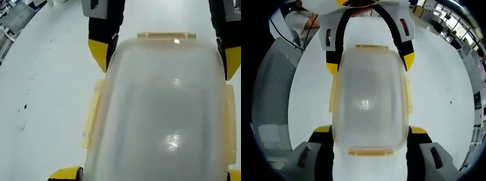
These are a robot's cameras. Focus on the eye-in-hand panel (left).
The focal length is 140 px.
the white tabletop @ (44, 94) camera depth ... 0.279 metres
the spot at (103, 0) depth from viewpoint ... 0.089 metres
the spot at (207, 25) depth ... 0.217 metres
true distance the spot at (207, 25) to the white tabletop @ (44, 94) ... 0.366 metres
